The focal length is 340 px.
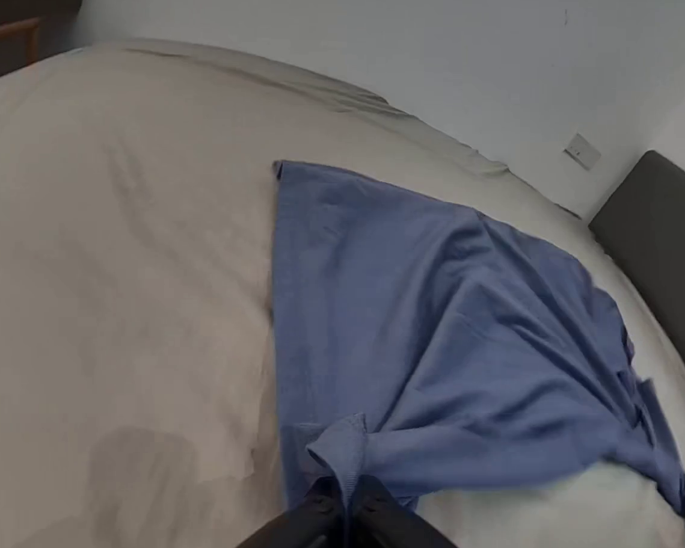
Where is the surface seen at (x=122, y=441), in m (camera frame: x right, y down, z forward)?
(-0.103, 0.073, 0.123)

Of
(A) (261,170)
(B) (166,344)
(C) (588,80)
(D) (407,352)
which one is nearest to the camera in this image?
(B) (166,344)

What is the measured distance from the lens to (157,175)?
0.292m

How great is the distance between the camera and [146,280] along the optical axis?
0.200 metres

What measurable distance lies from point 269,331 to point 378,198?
0.232 meters

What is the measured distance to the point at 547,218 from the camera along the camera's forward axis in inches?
35.39

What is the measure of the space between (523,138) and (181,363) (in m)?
1.386

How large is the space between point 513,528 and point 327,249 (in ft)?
0.857

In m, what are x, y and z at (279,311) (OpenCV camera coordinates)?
(-0.041, 0.024, 0.220)

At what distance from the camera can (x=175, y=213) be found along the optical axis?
0.261m

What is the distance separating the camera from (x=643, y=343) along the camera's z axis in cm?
58.2

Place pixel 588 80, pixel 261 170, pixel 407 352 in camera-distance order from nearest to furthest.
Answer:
pixel 407 352 < pixel 261 170 < pixel 588 80

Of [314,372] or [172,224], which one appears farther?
[172,224]

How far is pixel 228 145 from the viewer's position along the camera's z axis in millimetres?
393

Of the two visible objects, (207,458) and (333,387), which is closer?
(207,458)

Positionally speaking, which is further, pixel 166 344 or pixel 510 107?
pixel 510 107

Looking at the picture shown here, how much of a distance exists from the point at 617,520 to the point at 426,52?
1.269 metres

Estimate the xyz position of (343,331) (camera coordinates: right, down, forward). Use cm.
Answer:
(0.1, 3.9, 23.2)

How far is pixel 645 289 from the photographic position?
3.056ft

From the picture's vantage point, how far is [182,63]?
0.694 m

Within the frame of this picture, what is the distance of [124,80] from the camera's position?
49.7cm

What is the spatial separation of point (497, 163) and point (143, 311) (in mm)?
1297

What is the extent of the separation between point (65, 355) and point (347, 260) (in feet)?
0.719
